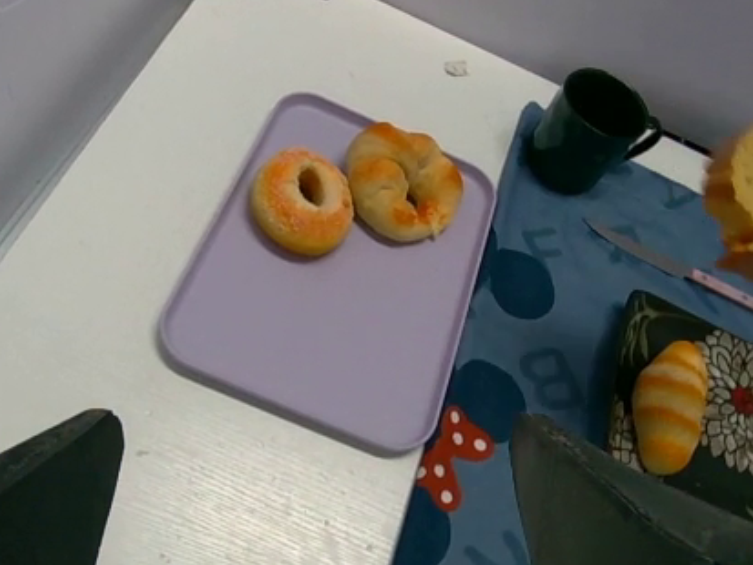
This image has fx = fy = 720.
Tell me whether the red bow @ x=458, y=449 needs to go down or up in the image to reach the twisted glazed roll @ x=405, y=183.
A: down
B: up
Answer: B
How must the twisted glazed roll @ x=405, y=183 translate in the camera frame (left/right, up/down, forward/back) to arrive where the knife @ x=680, y=267 is?
A: 0.280 m to the right; 0.062 m down; 0.086 m forward
B: 0.280 m to the right; 0.062 m up; 0.086 m forward
C: 0.280 m to the left; 0.062 m down; 0.086 m forward
D: 0.280 m to the left; 0.062 m up; 0.086 m forward
Answer: A
In the camera view, which way is the lilac tray @ x=298, y=332 from the black mug @ x=593, y=132: left or right?
A: left
B: right
Answer: A
Is the long roll @ x=671, y=407 wider than what fits between fingers that open to 0.025 m?
A: Yes
B: No
Answer: A
Does the black mug @ x=593, y=132 measure narrower than 0.04 m?
A: Yes
B: No
Answer: B
To end up at the red bow @ x=458, y=449, should the lilac tray @ x=298, y=332 be nudged left or right?
A: right
B: left
Answer: A
To get the black mug @ x=593, y=132 onto the long roll @ x=671, y=407, is the required image direction down or up?
A: down
B: up
Answer: A
